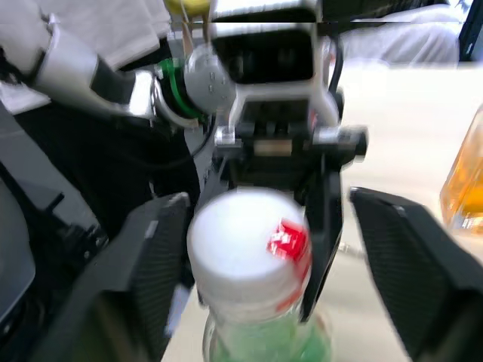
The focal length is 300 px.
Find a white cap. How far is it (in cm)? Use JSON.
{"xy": [247, 283], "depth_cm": 7.5}
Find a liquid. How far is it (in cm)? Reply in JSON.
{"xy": [462, 194], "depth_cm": 26.7}
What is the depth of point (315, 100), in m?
0.145
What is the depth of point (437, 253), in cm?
6.3
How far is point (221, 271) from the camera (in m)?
0.077
